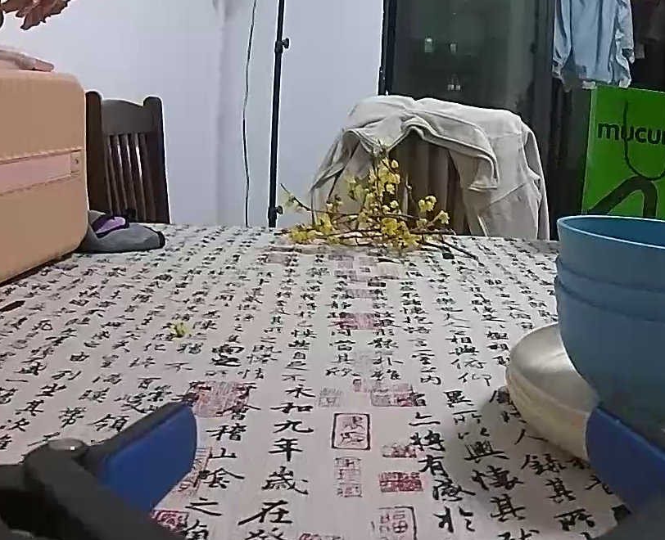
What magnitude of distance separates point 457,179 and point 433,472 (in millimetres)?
1396

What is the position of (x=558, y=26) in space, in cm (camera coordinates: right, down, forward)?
(113.6, -124.8, 279.8)

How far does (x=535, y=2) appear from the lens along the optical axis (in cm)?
227.6

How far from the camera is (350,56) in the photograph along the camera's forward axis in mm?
2194

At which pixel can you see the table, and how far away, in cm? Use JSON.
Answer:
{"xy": [316, 366], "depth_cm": 47.7}

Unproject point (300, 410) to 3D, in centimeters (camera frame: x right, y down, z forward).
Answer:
(-2.2, 9.4, 40.3)

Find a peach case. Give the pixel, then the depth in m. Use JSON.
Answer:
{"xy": [2, 178], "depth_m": 0.595}

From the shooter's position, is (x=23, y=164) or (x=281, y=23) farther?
(x=281, y=23)

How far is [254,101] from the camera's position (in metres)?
2.134

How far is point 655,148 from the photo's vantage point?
86.1 cm

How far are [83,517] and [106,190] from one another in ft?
3.901

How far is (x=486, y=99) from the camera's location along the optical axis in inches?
94.89

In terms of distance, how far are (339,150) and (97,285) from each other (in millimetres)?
1051

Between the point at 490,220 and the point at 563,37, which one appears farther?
the point at 563,37

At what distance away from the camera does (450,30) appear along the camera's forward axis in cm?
234.6

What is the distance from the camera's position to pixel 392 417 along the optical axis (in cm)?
39.8

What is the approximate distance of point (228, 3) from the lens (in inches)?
81.47

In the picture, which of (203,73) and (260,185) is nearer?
(203,73)

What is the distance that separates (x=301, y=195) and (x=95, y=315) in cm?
172.9
